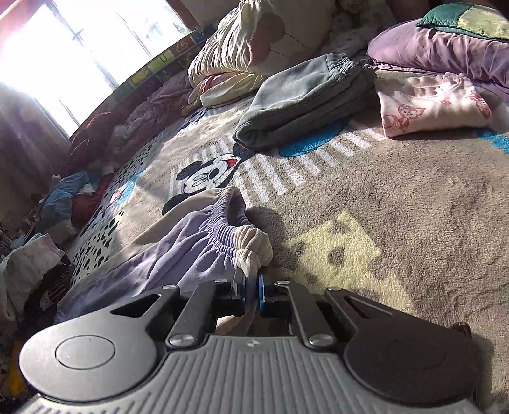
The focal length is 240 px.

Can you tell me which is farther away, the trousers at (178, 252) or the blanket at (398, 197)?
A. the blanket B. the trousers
B. the trousers

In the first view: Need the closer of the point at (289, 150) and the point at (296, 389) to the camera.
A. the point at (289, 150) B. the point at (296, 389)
B. the point at (296, 389)

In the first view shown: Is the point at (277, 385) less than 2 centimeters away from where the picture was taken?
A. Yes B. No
B. No

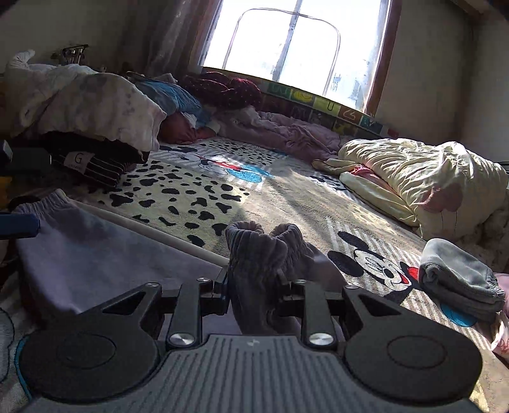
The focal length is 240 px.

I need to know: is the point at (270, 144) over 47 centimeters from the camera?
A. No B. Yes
B. Yes

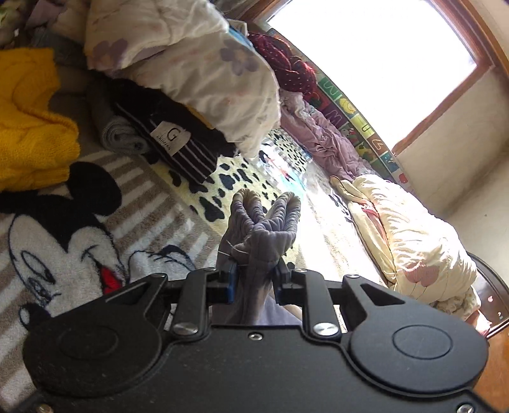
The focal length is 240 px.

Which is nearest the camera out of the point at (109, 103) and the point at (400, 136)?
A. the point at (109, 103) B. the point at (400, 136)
A. the point at (109, 103)

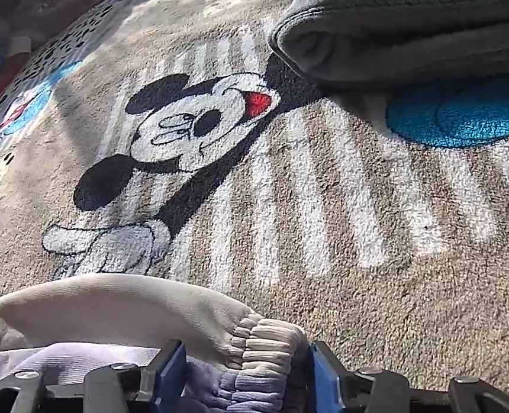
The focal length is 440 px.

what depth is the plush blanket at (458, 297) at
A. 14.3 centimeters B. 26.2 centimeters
A. 14.3 centimeters

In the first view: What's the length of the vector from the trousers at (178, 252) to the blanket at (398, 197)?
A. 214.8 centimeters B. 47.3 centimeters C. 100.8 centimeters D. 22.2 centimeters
D. 22.2 centimeters

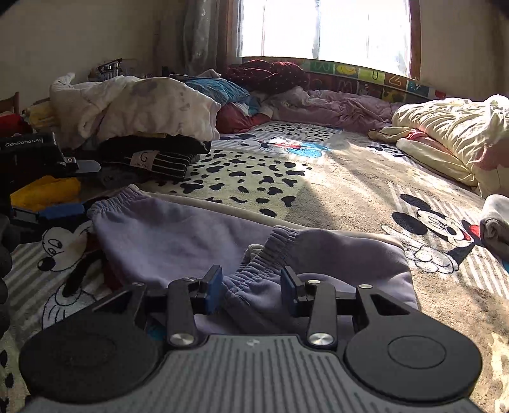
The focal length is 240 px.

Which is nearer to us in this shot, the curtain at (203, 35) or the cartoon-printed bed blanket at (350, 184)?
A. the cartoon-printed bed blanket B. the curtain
A. the cartoon-printed bed blanket

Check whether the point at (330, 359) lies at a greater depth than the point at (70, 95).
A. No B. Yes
A. No

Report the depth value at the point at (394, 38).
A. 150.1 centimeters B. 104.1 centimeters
B. 104.1 centimeters

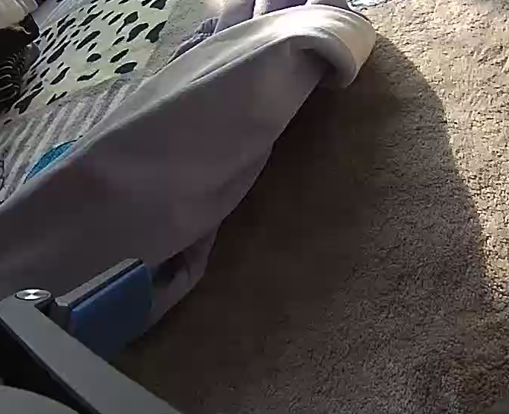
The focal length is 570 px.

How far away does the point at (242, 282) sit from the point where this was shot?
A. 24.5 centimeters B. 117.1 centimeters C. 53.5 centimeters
A. 24.5 centimeters

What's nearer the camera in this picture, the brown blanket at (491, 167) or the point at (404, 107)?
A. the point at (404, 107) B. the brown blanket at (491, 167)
B. the brown blanket at (491, 167)

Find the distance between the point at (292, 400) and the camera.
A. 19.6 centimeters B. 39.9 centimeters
A. 19.6 centimeters

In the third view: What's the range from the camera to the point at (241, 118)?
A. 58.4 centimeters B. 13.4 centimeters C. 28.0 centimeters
C. 28.0 centimeters

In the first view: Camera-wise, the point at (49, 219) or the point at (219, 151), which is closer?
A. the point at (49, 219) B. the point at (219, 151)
B. the point at (219, 151)

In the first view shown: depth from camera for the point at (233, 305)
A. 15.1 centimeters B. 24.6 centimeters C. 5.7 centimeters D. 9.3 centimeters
D. 9.3 centimeters

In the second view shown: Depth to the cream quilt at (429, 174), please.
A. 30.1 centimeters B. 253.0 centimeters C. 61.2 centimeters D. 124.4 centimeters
C. 61.2 centimeters

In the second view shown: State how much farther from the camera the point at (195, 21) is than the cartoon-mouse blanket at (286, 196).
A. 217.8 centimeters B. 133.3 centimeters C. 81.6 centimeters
C. 81.6 centimeters

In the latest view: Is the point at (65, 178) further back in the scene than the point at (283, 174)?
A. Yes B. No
B. No

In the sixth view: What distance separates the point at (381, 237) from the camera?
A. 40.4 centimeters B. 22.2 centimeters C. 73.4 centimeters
B. 22.2 centimeters

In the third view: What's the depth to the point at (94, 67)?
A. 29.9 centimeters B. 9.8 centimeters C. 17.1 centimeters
C. 17.1 centimeters

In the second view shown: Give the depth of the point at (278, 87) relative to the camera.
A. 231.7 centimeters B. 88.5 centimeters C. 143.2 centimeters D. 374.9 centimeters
C. 143.2 centimeters

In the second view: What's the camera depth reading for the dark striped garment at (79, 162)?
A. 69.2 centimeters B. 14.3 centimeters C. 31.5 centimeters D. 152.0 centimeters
C. 31.5 centimeters

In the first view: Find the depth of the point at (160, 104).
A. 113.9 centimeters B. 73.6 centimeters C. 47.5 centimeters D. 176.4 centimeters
A. 113.9 centimeters

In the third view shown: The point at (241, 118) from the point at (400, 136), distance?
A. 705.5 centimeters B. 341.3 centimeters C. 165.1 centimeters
C. 165.1 centimeters

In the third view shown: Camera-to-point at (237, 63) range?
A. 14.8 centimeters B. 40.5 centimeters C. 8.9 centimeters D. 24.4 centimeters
D. 24.4 centimeters

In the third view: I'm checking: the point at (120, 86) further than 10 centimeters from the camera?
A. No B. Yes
B. Yes

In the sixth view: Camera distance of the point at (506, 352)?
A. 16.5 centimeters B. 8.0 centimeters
A. 16.5 centimeters

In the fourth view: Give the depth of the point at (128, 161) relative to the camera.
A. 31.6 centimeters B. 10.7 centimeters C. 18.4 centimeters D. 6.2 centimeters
A. 31.6 centimeters

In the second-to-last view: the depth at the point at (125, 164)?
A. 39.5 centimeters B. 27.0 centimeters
A. 39.5 centimeters

